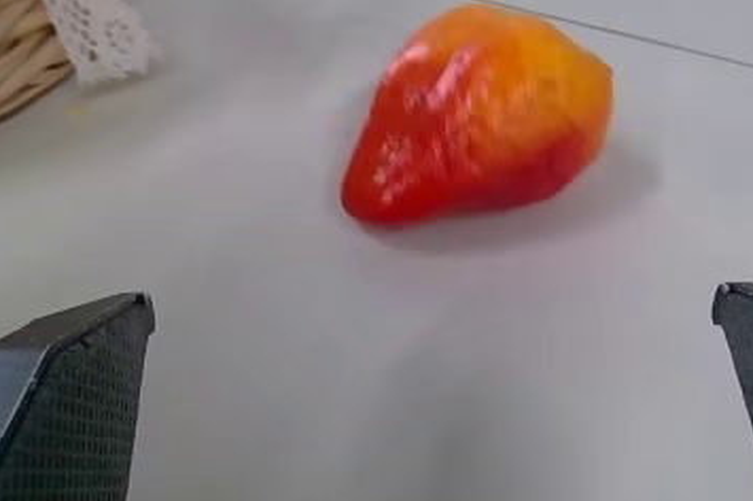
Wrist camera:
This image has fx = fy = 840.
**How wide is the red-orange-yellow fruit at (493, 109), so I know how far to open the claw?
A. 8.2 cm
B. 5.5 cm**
B

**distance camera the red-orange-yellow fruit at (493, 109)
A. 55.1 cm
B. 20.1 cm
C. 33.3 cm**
B

